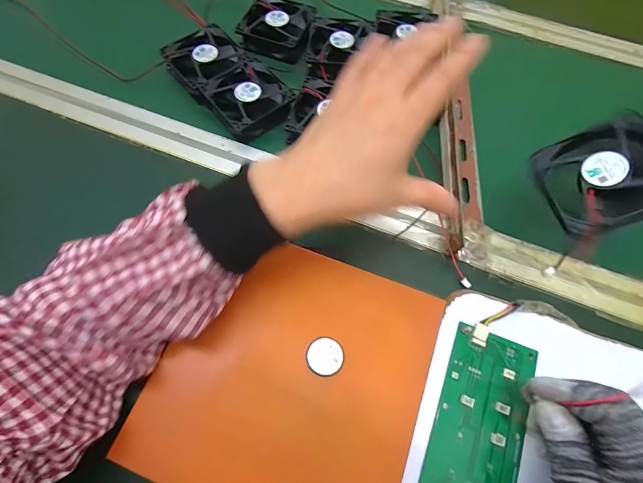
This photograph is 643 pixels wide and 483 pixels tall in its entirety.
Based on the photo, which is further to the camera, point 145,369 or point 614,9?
point 614,9

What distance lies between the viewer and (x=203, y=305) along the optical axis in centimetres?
24.5

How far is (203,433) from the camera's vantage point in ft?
0.892

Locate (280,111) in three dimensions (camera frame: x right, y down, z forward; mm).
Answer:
(-45, -143, 392)

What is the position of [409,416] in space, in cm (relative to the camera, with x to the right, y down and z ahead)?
(6.6, 13.2, 26.8)

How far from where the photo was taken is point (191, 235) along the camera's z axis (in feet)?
0.732

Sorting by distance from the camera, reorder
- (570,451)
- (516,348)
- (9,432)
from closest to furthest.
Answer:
(9,432)
(570,451)
(516,348)

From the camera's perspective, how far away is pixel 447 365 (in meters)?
0.287

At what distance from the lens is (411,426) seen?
0.872 ft

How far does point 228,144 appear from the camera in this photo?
0.393m

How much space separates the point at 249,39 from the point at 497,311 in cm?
42.7

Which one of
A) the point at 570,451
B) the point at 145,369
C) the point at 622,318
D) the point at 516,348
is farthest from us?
the point at 622,318

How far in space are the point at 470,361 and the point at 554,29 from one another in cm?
46.7

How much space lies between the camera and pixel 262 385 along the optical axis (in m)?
0.282

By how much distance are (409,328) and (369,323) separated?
0.111ft

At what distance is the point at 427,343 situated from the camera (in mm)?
292

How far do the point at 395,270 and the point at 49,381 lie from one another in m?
0.441

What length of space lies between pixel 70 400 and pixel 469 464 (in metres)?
0.274

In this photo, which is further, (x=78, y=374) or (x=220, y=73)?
(x=220, y=73)

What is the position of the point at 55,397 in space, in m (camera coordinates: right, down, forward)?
(-0.161, 0.094, 0.215)

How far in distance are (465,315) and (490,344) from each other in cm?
3.0

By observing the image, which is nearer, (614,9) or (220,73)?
(220,73)

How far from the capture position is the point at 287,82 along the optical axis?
1.327ft
